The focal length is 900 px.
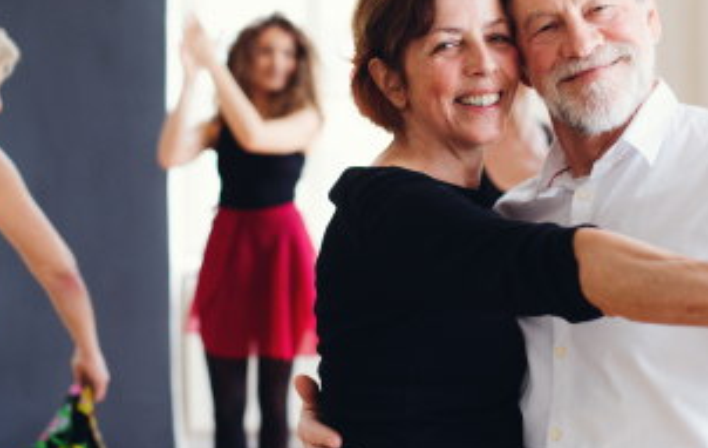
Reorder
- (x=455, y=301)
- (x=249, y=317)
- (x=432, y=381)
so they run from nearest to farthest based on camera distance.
(x=455, y=301), (x=432, y=381), (x=249, y=317)

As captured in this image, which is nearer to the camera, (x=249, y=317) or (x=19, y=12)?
(x=249, y=317)

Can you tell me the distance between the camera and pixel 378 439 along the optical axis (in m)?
1.18

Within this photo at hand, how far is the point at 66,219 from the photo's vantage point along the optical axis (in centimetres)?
434

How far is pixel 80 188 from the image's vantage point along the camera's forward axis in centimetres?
432

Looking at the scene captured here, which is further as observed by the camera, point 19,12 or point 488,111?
point 19,12

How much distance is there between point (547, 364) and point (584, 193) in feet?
0.75

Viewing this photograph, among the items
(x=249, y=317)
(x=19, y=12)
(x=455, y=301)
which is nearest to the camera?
(x=455, y=301)

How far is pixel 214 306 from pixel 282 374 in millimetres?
333

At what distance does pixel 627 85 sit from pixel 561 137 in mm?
133

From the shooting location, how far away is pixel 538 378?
3.85ft

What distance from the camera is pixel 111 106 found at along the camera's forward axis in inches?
169

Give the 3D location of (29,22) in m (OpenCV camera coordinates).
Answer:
(-1.54, -0.96, 4.27)

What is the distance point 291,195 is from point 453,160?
1.98m

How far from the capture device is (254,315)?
10.3ft

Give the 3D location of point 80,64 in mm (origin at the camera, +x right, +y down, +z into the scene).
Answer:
(-1292, -757, 4273)

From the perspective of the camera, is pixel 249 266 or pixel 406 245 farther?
pixel 249 266

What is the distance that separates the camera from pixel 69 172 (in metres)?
4.32

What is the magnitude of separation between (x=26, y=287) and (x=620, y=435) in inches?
149

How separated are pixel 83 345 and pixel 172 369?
6.66 feet

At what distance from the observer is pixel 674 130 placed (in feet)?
3.86

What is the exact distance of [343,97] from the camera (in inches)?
198

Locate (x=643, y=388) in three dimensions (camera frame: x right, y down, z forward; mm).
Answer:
(350, 197, 1092)
